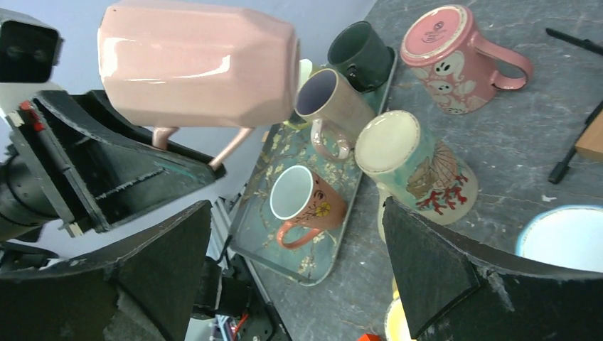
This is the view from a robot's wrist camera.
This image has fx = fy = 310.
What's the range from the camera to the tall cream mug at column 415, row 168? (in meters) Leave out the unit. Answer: 0.295
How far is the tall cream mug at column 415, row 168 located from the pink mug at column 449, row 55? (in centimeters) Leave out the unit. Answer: 14.5
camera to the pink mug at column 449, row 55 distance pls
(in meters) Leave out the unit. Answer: 0.339
